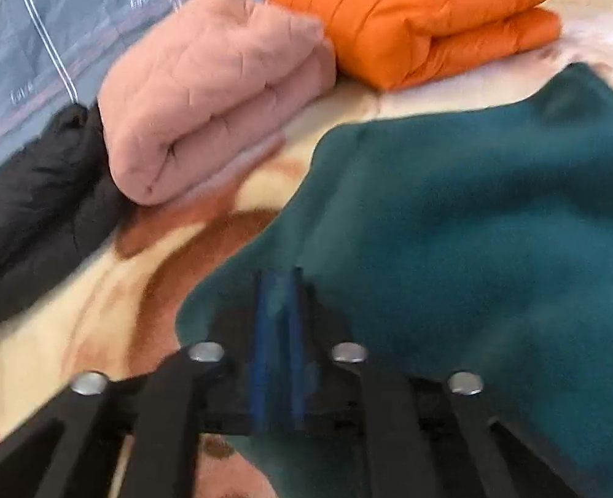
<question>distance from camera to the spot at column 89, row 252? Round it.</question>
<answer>I'd say 0.28 metres.</answer>
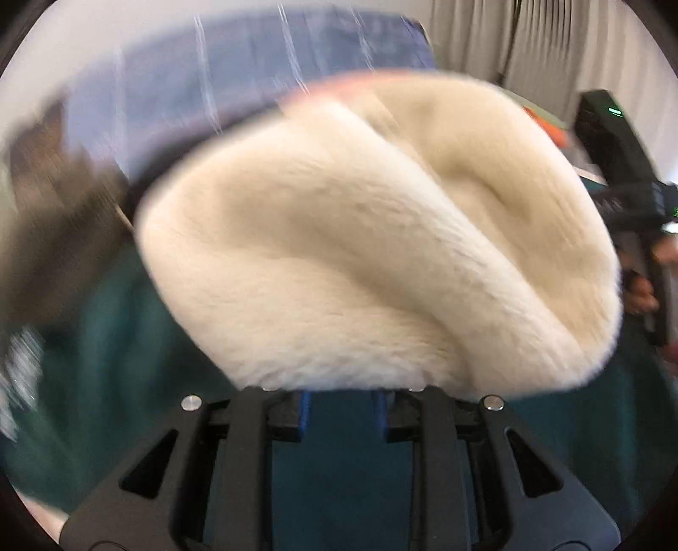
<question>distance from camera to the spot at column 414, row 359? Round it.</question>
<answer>I'd say 0.08 metres.</answer>
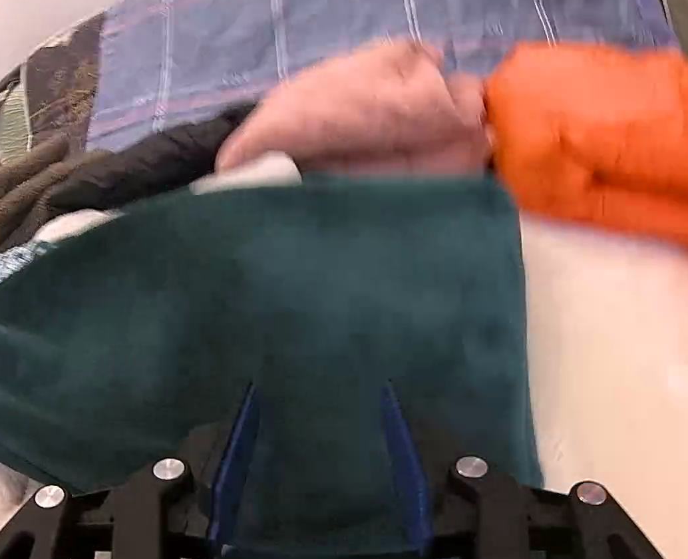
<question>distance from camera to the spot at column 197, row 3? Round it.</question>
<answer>I'd say 0.83 metres.</answer>
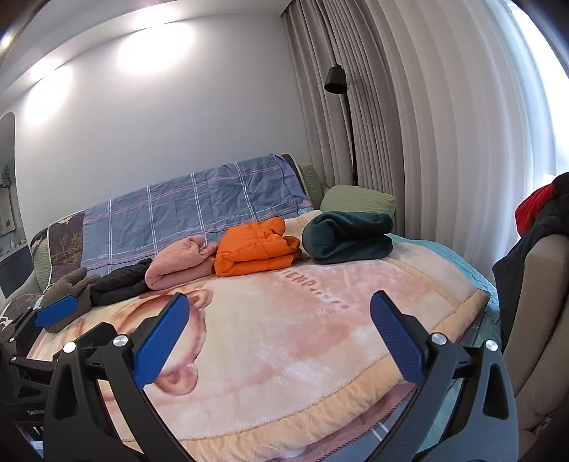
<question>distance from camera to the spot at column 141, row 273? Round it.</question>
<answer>I'd say 0.57 metres.</answer>
